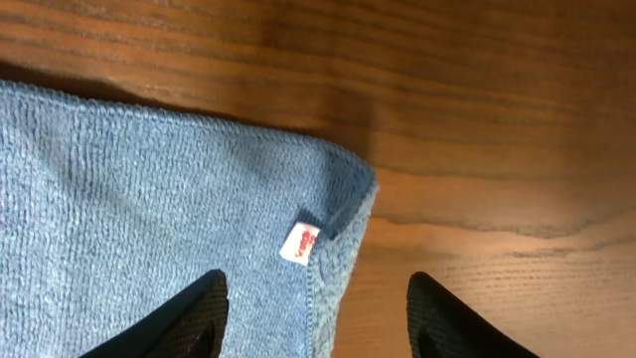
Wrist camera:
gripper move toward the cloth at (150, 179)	left by 2.5 inches / up by 0.8 inches / forward by 1.5 inches
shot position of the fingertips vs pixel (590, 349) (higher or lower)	higher
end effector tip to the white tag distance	2.0 inches
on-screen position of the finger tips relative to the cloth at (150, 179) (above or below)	below
